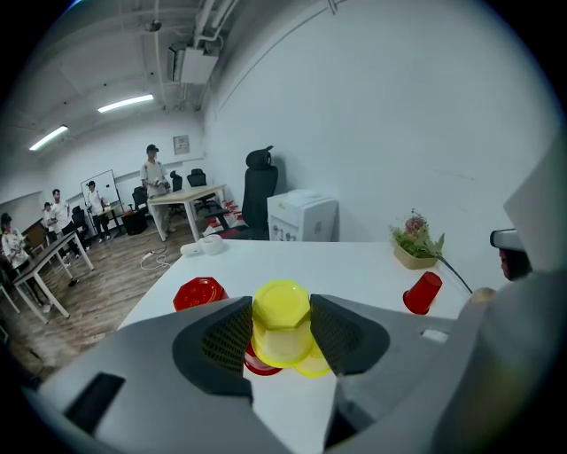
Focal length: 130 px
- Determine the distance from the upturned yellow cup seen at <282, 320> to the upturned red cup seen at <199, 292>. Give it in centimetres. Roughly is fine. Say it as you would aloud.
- Eight centimetres.
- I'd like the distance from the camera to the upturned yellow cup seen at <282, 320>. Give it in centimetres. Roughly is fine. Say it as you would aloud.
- Nine centimetres.
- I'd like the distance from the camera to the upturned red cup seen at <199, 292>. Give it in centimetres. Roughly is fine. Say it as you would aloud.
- Eleven centimetres.
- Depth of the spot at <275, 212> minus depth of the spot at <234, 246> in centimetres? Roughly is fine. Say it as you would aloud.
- Thirty centimetres.
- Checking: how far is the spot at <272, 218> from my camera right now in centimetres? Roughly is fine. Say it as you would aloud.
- Eighty centimetres.
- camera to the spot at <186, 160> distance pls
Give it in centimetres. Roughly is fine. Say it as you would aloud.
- Three hundred twenty-nine centimetres.
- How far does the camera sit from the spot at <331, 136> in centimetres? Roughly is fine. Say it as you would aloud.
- Sixty-four centimetres.
